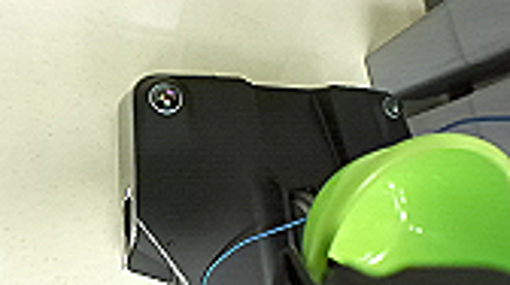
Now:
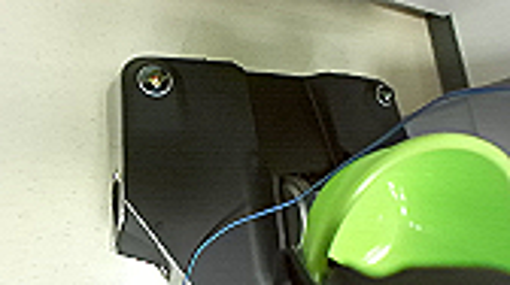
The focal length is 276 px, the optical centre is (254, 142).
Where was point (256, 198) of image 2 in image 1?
[266, 215]
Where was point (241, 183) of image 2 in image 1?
[251, 199]
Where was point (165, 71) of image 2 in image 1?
[176, 88]
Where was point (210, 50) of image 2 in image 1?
[218, 62]
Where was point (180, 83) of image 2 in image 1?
[190, 100]
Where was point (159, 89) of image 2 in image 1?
[169, 107]
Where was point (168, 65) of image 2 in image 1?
[179, 82]
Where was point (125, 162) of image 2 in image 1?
[138, 180]
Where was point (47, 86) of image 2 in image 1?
[58, 102]
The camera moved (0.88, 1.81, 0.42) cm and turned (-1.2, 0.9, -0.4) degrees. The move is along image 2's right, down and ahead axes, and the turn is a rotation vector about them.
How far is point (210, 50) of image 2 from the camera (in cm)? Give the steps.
Same point in image 1: (218, 62)
Lens distortion: small
With the camera's turn undone = (218, 62) rotated by (1.2, -0.9, 0.4) degrees = (214, 55)
Shift in y = 55 - 50 = 5 px, too small to triangulate
Estimated depth ≈ 86.1 cm
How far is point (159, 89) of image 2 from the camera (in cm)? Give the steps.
Same point in image 1: (169, 107)
Lens distortion: small
With the camera's turn undone = (169, 107) rotated by (1.2, -0.9, 0.4) degrees = (164, 100)
Shift in y = 100 - 89 = 11 px
Pixels from centre = 100 - 142 = -42 px
Depth = (focal length * move down - pixels from centre * move ahead) / shift = (276 * 1.81 - (-42) * 0.42) / 11 = (499.56 - (-17.64)) / 11 = 517.2 / 11 = 47.0 cm
